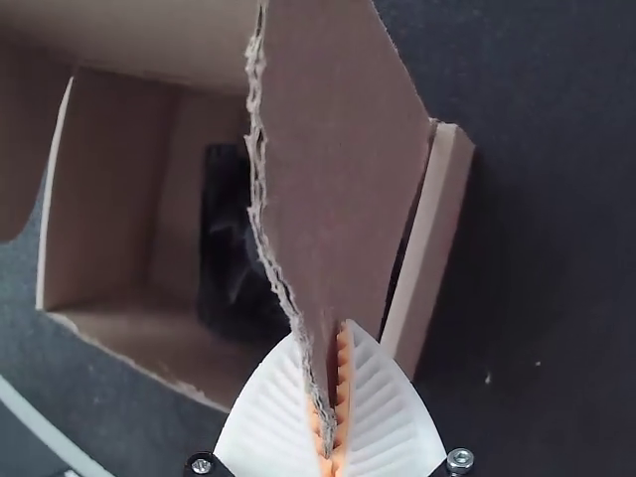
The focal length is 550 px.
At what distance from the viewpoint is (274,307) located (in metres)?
0.281

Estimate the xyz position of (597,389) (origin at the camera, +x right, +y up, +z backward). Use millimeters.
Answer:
(135, -69, -233)

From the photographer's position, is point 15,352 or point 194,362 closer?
point 194,362

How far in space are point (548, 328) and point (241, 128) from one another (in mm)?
190

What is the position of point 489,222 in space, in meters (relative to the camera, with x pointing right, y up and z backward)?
(0.077, 0.013, -0.248)

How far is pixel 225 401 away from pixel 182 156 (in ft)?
0.498

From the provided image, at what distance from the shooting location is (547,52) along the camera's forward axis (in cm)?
22.9

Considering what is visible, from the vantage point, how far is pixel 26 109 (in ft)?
0.658

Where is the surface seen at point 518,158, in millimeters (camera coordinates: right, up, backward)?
(90, 43, -241)

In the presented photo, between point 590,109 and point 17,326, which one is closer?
point 590,109

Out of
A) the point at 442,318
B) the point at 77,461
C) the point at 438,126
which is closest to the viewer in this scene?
the point at 438,126

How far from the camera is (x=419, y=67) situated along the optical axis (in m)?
0.254

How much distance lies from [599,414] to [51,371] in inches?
15.23

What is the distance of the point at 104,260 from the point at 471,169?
19.9 centimetres

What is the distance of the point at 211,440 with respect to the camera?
1.057 feet

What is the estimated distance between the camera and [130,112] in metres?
0.267

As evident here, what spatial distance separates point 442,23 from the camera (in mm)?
247

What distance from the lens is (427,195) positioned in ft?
0.558

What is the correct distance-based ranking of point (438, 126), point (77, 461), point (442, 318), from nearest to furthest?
point (438, 126) < point (442, 318) < point (77, 461)

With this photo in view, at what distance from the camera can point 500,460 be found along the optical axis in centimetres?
25.3

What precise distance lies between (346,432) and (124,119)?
0.215 meters

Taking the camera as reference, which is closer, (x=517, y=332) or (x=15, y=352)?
(x=517, y=332)

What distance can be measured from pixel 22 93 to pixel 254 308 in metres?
0.163
